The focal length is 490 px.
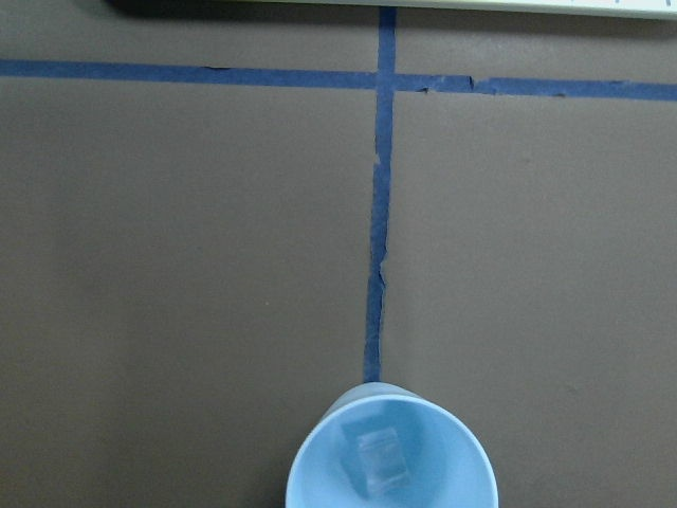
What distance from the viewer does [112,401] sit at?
291 millimetres

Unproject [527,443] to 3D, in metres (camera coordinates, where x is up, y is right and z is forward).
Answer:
(-0.111, 0.108, 0.282)

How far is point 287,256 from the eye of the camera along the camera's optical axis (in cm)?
29.5

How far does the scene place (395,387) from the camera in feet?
0.93

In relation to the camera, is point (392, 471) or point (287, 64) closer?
point (392, 471)

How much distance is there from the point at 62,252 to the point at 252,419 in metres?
0.15

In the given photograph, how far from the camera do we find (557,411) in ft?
0.93

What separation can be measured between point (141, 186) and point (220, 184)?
0.05 metres

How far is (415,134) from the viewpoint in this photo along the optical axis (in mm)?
297

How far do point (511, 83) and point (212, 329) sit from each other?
23.5 centimetres

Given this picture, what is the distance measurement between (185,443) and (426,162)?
0.724 feet

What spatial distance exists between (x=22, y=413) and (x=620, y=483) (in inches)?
13.90

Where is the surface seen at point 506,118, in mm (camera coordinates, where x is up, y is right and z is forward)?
(81, 101, 296)

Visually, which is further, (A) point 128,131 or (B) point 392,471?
(A) point 128,131

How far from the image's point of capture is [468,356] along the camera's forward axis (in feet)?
0.94

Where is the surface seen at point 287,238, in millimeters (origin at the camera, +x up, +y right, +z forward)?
(8, -32, 296)

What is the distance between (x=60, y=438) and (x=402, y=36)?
319 mm

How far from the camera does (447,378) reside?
0.29 metres

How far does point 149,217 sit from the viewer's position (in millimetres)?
299

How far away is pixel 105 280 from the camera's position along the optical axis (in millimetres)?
297
